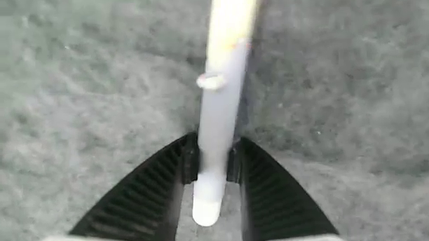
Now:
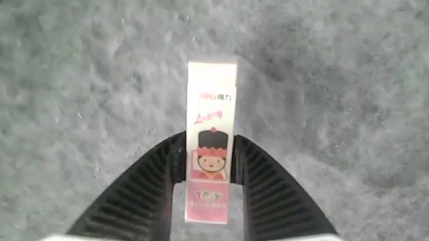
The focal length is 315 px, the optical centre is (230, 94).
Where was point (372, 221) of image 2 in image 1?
[411, 225]
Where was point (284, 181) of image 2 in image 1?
on the gripper
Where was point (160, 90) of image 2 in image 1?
[55, 128]
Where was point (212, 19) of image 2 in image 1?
[75, 11]
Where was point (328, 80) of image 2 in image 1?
[291, 56]
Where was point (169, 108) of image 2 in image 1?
[79, 147]
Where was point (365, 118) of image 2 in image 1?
[368, 97]
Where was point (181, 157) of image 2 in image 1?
on the gripper
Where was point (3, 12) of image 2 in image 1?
out of view
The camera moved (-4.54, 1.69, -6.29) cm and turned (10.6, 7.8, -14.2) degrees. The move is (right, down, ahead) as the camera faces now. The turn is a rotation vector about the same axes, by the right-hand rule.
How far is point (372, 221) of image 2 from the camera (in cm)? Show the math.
Same point in image 1: (411, 225)
Lens distortion: small
With the camera's turn undone = (411, 225) rotated by (-10.6, -7.8, 14.2) degrees = (329, 327)
Disparity in y = 327 - 221 = 106 px
Pixels from centre = 327 - 94 = 233 px
Depth = (focal length * move down - pixels from centre * move ahead) / disparity = (315 * 1.69 - 233 * (-6.29)) / 106 = (532.35 - (-1465.57)) / 106 = 1997.92 / 106 = 18.8 cm
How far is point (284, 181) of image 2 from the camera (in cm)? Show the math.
Same point in image 1: it moves with the camera, so can't triangulate
Depth ~ 10.3 cm
